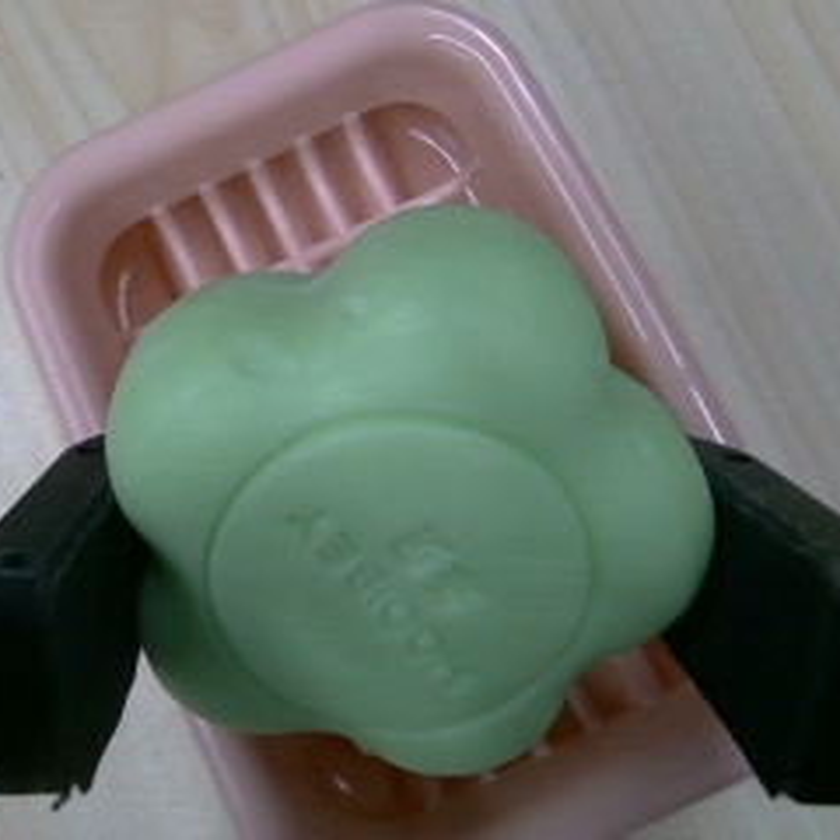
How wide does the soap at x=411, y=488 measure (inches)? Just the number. 2.2
